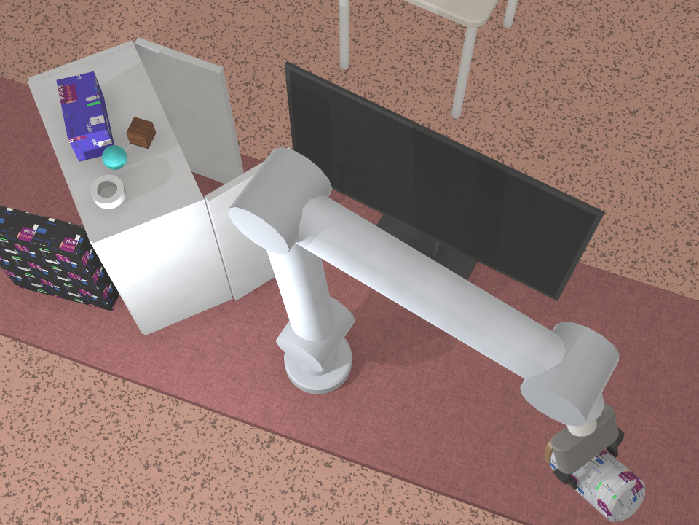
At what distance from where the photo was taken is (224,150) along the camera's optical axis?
191.3 cm

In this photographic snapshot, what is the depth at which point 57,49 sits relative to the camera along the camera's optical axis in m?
2.996

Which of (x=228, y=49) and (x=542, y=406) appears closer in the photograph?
(x=542, y=406)

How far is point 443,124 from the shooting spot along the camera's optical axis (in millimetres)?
2889

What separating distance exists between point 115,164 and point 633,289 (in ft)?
3.472

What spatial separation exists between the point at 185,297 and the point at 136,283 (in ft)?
0.505

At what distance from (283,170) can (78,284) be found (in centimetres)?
71.5

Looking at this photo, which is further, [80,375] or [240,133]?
[240,133]

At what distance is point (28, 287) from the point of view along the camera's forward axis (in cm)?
194.1

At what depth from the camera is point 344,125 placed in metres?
1.676

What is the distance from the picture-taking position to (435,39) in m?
3.015

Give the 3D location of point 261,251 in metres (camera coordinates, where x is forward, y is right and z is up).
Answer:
(1.829, -0.166, 0.021)

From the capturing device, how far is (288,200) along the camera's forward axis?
127.5 centimetres

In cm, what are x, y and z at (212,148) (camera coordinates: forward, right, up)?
(192.5, -27.3, 22.8)

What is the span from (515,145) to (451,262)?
0.994m

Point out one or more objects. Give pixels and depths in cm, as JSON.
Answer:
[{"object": "box", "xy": [53, 259], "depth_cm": 174.3}]

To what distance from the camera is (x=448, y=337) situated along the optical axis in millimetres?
1917

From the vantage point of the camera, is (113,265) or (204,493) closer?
(113,265)
